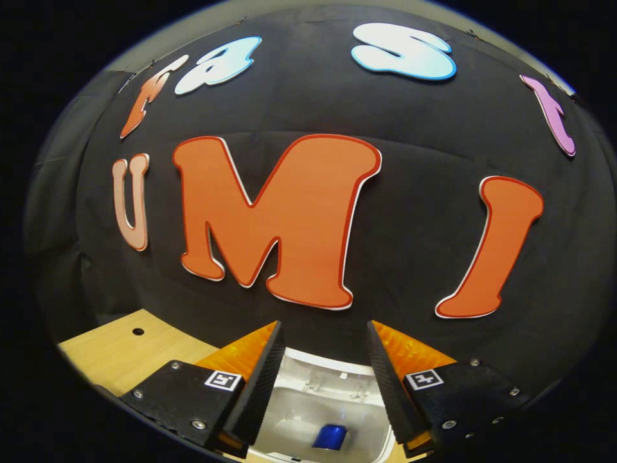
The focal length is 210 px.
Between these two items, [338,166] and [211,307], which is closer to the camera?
[338,166]

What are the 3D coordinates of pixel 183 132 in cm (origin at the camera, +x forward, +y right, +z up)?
(28.5, -23.3, 20.6)

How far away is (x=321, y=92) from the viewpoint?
230mm

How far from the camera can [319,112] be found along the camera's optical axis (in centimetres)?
23.7

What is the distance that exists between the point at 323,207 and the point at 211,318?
37.8 centimetres

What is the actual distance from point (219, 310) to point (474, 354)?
1.884ft

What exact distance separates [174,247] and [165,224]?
0.057 m

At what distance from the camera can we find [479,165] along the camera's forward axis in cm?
19.7

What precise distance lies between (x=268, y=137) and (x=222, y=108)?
117mm

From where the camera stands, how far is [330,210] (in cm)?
25.6

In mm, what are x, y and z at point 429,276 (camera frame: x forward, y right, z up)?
(252, 173, -73)

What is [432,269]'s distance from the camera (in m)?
0.248

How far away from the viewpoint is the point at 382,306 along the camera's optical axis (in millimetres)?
283

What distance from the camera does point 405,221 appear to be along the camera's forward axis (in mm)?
242

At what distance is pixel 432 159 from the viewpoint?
21.5 centimetres

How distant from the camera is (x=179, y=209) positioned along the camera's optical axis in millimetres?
324

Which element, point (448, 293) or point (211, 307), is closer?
point (448, 293)

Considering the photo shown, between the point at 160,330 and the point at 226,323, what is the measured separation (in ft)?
1.070

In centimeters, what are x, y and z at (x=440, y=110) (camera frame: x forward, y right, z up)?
(19.5, 17.9, 19.5)

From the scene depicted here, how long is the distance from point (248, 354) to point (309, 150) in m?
0.249

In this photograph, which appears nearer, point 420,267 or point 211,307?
point 420,267
